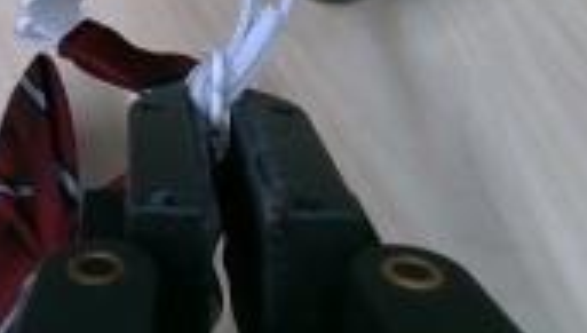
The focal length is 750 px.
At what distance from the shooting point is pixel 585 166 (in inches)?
9.98

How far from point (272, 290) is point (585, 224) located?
194 millimetres

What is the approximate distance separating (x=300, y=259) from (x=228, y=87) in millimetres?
31

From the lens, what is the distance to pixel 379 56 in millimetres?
251

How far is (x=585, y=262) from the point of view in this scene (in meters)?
0.25

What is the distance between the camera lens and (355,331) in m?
0.07

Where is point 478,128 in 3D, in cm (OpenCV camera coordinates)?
(5.6, -1.3, 25.2)

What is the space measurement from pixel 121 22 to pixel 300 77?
6.2 cm

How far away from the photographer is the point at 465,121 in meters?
0.25

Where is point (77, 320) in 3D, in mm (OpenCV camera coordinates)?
(-18, 13, 63)

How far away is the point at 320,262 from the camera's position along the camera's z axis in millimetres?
78

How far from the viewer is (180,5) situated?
0.25m

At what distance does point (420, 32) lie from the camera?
253 mm

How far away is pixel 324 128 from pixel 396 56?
0.03m

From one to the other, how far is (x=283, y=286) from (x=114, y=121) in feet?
0.57

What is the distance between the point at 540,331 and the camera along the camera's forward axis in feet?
0.81

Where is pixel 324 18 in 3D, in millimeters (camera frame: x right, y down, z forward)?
(10, -49, 251)
